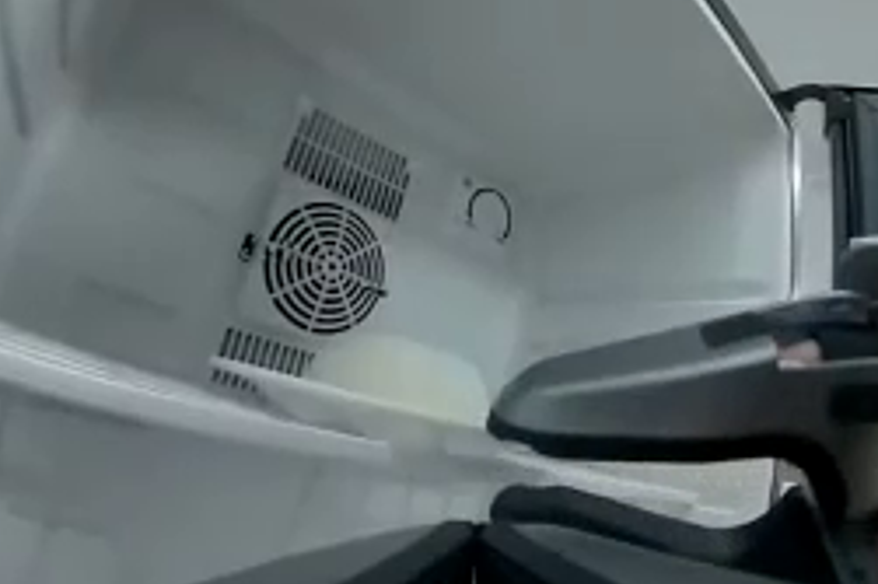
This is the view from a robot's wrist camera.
[request] Measure the width of the round fan grille from the image.
[reply] 76 mm
[request] Can you measure the round fan grille located at (327, 257) to the fan vent located at (334, 159)?
[reply] 64 mm
